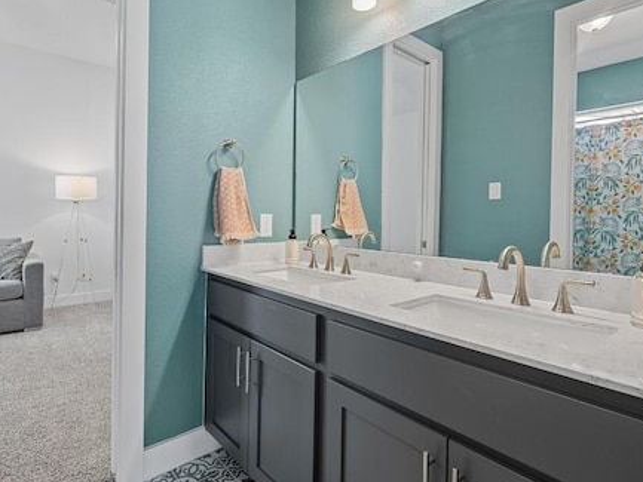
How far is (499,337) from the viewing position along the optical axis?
3.18 ft

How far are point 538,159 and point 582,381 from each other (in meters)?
0.80

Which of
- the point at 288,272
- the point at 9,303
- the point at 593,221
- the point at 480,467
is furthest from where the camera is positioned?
the point at 9,303

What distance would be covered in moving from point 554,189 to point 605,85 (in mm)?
315

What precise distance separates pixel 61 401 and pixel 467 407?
2352mm

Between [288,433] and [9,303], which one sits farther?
[9,303]

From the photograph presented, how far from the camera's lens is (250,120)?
2025mm

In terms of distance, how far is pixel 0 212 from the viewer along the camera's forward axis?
4.10 meters

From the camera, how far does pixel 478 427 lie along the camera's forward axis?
3.05ft

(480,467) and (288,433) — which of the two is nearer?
(480,467)

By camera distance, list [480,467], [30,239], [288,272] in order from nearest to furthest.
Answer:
1. [480,467]
2. [288,272]
3. [30,239]

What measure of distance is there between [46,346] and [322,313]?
3014mm

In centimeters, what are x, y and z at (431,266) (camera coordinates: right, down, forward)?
(42, 9, 167)

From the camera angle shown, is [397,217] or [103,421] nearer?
[397,217]

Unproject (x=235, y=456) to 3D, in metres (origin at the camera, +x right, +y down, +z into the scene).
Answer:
(-0.36, 0.87, 1.71)

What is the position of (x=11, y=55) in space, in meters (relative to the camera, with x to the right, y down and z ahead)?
(-3.30, -1.97, 4.02)

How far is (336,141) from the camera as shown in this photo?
2036 millimetres

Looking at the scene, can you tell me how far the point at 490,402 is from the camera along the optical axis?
2.99 feet

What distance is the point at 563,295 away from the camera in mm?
1224

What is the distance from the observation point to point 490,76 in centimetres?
148

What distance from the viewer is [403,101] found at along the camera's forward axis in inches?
68.4

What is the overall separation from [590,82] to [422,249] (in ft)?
2.53

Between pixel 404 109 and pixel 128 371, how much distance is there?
1588 millimetres
